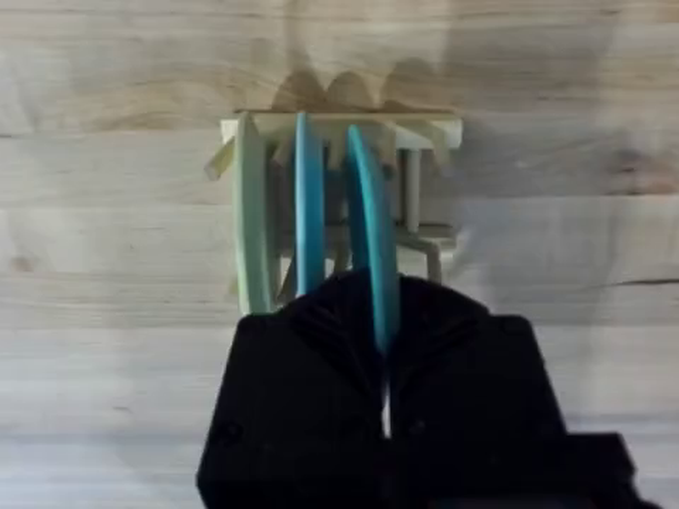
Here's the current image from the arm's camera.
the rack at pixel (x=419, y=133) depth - 26.3 centimetres
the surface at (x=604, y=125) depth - 26.7 centimetres
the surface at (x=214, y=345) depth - 36.7 centimetres
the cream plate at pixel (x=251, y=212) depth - 21.1 centimetres
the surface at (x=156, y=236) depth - 33.1 centimetres
